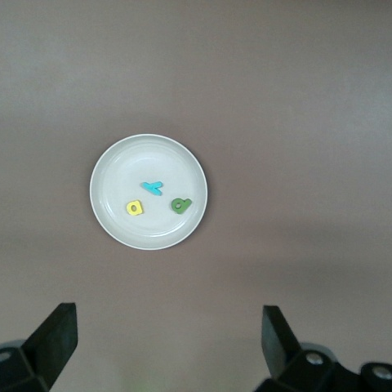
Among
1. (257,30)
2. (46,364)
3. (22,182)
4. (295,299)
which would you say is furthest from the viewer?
(295,299)

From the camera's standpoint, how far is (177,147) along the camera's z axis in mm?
527

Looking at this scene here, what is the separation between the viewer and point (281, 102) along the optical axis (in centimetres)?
53.2

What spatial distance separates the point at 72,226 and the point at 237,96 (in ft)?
1.212

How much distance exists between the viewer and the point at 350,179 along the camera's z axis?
0.557 metres

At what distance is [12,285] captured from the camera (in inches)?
23.16

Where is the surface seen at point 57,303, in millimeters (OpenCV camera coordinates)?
(-264, 205, 596)

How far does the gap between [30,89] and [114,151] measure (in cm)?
17.5

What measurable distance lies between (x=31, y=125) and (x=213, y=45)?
33.5cm

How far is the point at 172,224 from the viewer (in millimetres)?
563

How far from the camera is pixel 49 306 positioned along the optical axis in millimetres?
597

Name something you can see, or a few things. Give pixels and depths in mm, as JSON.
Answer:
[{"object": "beige plate", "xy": [111, 214], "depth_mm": 556}]

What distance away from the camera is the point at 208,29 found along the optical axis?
1.675 ft

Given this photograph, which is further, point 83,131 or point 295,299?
point 295,299

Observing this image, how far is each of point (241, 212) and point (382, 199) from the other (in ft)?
0.833

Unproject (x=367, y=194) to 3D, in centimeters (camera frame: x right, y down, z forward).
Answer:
(30.6, -0.2, 56.2)

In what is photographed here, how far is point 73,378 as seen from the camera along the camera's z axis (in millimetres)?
626

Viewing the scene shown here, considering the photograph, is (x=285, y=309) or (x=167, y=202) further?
(x=285, y=309)
